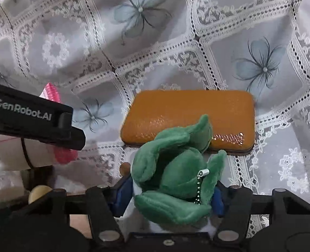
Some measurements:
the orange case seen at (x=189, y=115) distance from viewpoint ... 22.4 cm
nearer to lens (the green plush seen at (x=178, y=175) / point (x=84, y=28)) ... The green plush seen at (x=178, y=175)
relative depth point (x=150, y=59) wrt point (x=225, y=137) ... 5.4 cm
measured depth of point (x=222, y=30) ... 19.2 cm
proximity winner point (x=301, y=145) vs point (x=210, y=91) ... Point (x=301, y=145)
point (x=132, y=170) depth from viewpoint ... 13.0 cm
